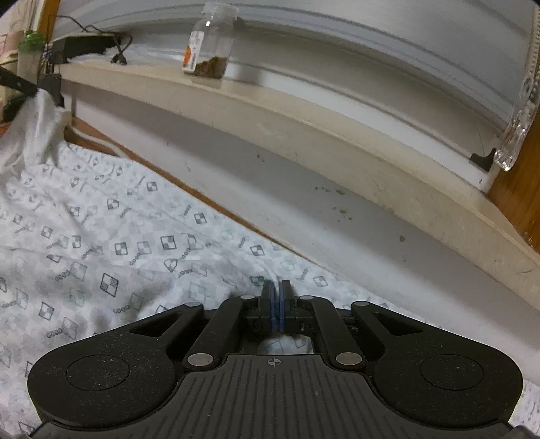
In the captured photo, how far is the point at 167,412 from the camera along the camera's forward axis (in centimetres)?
3.7

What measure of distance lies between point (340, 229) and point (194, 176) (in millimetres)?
152

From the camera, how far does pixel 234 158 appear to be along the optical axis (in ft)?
0.705

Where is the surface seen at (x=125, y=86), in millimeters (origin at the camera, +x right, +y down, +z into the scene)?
(-151, -139, 193)

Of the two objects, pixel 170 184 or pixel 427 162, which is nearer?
pixel 427 162

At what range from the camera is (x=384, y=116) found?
223 millimetres

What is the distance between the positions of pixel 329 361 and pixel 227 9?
11.51 inches

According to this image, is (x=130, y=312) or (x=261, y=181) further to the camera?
(x=261, y=181)

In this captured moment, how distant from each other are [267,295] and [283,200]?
0.112 meters

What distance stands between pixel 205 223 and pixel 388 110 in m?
0.204

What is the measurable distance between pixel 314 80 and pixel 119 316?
0.892 feet

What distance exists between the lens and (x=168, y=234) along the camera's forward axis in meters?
0.170

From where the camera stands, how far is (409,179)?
4.73 inches

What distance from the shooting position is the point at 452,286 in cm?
15.9

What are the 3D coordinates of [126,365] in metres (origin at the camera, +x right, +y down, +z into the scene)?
(-0.038, 0.035, 0.048)

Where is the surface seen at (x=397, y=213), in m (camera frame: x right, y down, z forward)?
(0.066, -0.006, 0.129)

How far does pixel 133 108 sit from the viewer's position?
0.847 ft

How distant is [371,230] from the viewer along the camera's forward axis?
180 mm

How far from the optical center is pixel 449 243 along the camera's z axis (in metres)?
0.120

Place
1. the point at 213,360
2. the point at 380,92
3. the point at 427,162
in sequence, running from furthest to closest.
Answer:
the point at 380,92 → the point at 427,162 → the point at 213,360

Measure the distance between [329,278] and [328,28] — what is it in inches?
8.88

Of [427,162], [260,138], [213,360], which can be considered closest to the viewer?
[213,360]
